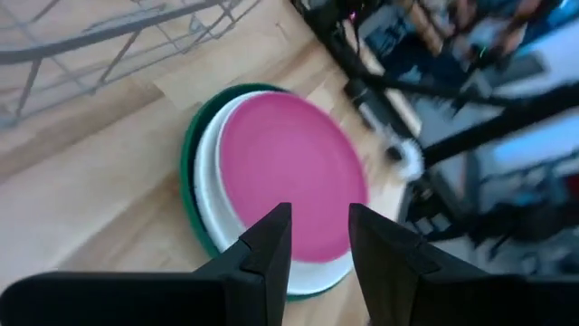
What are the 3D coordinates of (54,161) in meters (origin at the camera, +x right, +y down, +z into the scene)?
(-0.195, -0.004, 0.238)

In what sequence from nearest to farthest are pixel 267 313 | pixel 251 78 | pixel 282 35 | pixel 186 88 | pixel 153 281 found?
pixel 153 281 → pixel 267 313 → pixel 186 88 → pixel 251 78 → pixel 282 35

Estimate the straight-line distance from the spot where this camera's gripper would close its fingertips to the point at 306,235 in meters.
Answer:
0.201

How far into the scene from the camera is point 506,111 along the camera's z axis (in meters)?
0.541

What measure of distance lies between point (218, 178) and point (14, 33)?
216 mm

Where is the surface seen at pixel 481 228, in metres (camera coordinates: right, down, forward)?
(0.461, 0.152, 0.707)

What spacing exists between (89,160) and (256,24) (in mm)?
343

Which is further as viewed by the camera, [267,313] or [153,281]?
[267,313]

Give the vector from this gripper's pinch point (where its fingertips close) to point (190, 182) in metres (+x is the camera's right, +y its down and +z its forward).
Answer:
(-0.103, -0.004, 0.157)

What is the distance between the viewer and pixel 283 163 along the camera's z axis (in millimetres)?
337

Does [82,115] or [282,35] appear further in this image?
[282,35]

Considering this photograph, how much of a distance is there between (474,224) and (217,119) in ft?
2.266

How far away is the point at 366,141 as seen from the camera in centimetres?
56.8

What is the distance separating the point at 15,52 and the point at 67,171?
112 millimetres

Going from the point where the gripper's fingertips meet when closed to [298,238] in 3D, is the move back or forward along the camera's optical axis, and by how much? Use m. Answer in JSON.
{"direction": "forward", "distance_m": 0.187}

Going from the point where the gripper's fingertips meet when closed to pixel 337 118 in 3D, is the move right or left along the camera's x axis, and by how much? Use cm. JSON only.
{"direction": "right", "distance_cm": 7.3}

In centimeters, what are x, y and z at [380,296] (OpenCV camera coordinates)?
(2.3, 3.4, 7.5)

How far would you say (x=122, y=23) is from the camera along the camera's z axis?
12.70 inches

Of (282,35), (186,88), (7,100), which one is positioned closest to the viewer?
(7,100)

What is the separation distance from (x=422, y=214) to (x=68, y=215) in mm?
718

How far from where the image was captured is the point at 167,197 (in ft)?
0.943

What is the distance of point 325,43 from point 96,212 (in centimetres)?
50.9

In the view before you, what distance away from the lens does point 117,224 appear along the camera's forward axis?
25.1 centimetres

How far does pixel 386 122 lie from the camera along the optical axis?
1.937ft

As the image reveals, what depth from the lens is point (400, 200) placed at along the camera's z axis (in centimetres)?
57.0

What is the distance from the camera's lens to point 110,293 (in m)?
0.034

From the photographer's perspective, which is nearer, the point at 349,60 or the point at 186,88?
the point at 186,88
